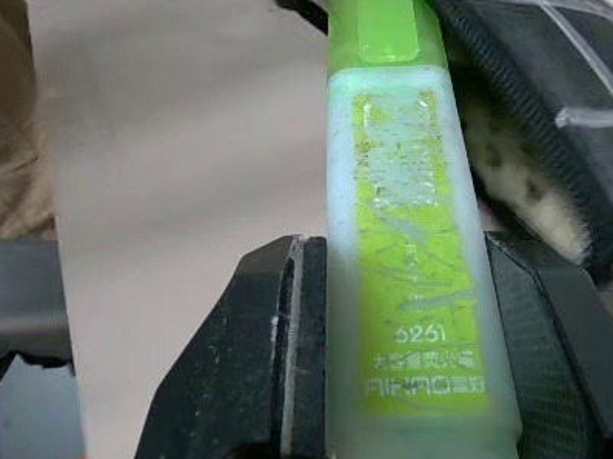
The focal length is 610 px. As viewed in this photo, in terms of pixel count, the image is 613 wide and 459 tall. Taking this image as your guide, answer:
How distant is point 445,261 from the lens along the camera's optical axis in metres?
0.083

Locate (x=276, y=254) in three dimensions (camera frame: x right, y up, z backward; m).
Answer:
(-0.004, -0.003, -0.086)

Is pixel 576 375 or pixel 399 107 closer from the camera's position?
pixel 576 375

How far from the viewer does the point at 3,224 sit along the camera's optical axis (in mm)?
857

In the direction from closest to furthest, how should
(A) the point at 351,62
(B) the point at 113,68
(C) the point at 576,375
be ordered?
1. (C) the point at 576,375
2. (A) the point at 351,62
3. (B) the point at 113,68

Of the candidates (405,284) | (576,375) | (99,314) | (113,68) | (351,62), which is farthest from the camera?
(113,68)

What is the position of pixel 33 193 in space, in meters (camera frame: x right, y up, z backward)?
(-0.376, 0.051, -0.849)

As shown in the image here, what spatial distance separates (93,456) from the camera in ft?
0.618

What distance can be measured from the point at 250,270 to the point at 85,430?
0.138 m

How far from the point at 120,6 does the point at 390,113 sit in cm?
26.2

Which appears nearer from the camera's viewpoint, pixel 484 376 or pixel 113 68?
pixel 484 376

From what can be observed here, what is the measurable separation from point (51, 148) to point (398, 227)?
223 mm

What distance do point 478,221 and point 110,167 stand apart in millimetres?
197

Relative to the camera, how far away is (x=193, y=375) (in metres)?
0.065

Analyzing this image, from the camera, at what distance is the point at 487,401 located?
72 millimetres

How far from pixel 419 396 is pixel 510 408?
0.011 meters

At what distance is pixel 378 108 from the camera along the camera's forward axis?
0.105 m

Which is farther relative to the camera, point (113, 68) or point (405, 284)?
point (113, 68)

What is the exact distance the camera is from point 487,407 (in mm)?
71

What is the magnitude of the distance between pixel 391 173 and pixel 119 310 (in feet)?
0.478

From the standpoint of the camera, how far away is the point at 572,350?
6.3 centimetres

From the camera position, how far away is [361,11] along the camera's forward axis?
0.392 feet

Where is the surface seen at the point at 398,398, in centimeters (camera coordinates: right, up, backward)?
(1.1, -2.0, -7.3)
